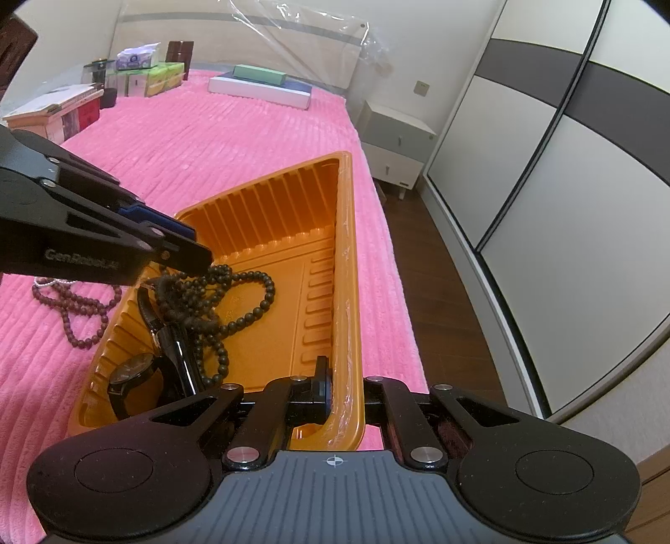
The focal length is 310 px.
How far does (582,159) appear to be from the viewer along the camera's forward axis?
2.658 feet

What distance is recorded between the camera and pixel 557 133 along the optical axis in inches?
36.20

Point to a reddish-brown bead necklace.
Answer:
[80, 310]

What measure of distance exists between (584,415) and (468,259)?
36.27 inches

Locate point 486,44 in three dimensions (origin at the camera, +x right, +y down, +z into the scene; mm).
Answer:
(945, -1535, 1337)

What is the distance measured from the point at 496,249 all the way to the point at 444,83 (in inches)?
46.54

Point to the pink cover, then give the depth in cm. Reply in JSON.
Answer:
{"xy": [210, 138], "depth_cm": 57.2}

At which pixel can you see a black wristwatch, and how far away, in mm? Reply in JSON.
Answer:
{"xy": [134, 370], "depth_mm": 189}

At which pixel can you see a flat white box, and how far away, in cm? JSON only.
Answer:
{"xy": [260, 90], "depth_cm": 87.7}

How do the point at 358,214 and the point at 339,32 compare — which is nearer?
the point at 358,214

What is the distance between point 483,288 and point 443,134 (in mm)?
1133

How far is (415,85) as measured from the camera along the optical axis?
163.6cm

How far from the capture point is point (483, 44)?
1.358 m

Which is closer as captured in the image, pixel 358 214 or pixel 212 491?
pixel 212 491

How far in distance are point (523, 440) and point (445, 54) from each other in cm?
214.4

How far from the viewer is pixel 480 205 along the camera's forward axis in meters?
1.413

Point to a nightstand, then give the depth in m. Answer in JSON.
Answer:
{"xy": [396, 142], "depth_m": 1.604}

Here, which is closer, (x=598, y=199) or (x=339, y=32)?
(x=598, y=199)

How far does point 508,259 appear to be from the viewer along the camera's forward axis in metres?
1.204

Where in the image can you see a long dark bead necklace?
(251, 276)

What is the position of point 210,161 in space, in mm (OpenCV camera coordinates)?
(-226, -232, 504)

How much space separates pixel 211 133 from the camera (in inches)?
23.46

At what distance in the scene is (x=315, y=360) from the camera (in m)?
0.210
